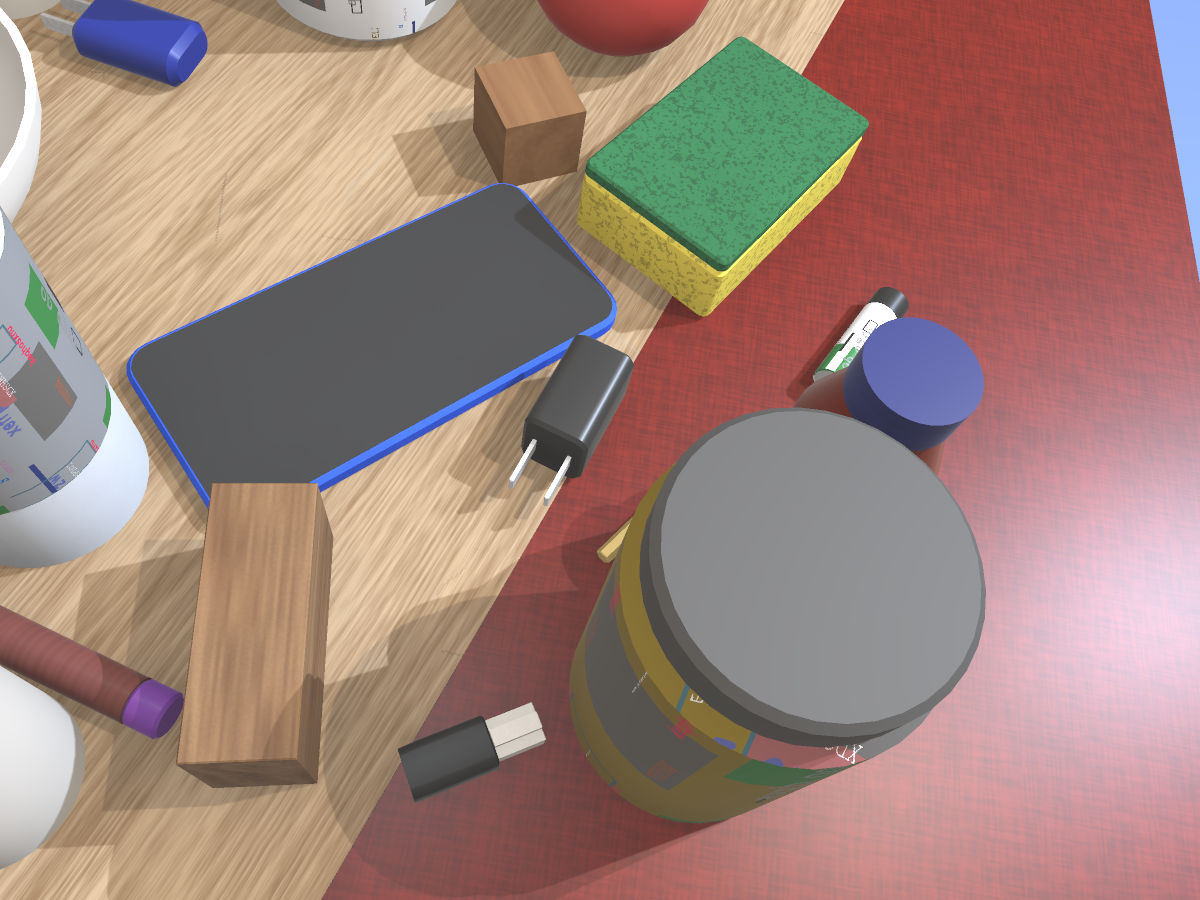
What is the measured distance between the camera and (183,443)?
0.31 meters

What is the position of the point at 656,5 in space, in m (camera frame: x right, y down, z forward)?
(0.022, -0.175, 0.381)

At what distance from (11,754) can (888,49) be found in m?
0.44

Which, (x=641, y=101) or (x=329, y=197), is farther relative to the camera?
(x=641, y=101)

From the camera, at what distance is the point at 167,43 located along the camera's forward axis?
37.4 centimetres

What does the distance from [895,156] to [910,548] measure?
0.926ft

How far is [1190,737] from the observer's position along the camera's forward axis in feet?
1.06

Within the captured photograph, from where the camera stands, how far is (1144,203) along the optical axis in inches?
17.07

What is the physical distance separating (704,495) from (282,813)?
0.541 ft

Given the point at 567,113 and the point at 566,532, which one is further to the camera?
the point at 567,113

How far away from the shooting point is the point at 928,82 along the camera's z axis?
1.478ft

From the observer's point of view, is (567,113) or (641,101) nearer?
(567,113)

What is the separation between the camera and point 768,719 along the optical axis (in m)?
0.18

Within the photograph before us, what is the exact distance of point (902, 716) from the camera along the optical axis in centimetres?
18.0

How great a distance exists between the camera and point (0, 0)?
0.38 meters

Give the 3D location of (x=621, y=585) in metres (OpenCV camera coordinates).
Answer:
(0.005, 0.029, 0.205)

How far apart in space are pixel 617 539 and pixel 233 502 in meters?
0.12

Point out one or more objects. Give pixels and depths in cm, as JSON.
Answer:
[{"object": "plug", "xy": [468, 750], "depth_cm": 27.6}, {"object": "cube", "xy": [528, 119], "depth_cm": 36.0}]
